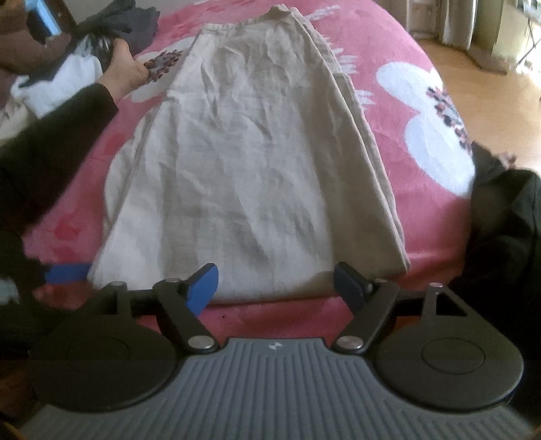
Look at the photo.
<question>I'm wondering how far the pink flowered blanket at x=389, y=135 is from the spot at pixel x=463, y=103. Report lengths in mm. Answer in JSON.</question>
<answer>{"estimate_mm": 1183}</answer>
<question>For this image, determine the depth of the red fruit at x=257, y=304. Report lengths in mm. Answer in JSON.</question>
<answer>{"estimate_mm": null}</answer>
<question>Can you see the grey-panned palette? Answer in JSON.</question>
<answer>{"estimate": false}</answer>
